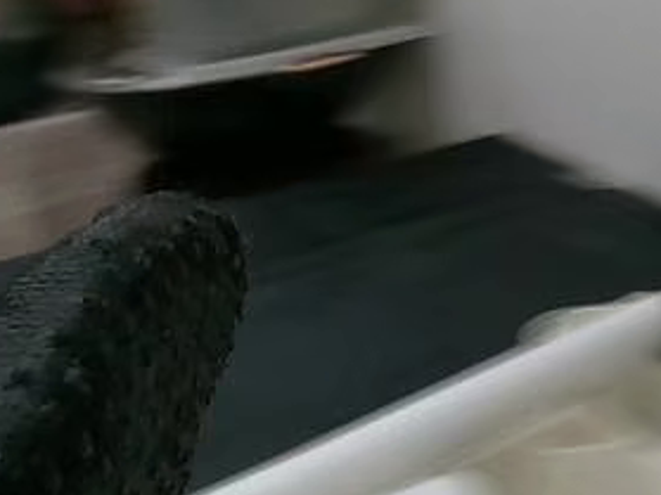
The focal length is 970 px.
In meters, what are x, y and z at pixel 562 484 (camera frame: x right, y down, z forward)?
(0.105, 0.107, 0.439)

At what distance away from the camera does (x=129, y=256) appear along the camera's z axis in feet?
0.273

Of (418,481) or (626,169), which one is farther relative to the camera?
(626,169)

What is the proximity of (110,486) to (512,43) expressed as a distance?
2.603 feet

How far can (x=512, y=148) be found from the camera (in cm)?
86.3

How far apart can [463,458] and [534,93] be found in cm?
46.1

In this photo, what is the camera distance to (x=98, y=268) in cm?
8.0

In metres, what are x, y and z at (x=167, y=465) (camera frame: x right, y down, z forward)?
(-0.013, 0.018, 0.085)

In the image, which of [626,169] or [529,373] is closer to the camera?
[529,373]

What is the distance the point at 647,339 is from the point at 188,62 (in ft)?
1.919

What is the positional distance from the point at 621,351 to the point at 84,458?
0.440 metres

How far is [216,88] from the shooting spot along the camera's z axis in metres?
0.936

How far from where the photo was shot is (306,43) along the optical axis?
960mm

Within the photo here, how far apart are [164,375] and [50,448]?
1.7 cm

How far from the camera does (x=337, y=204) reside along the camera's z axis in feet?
2.705

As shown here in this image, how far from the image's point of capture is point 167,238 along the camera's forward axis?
0.088 m

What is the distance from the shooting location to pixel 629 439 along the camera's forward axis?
0.452 meters

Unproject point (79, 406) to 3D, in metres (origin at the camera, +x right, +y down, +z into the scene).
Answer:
(-0.017, 0.010, 0.070)

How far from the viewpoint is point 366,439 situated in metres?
0.426

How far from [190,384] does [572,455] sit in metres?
0.391
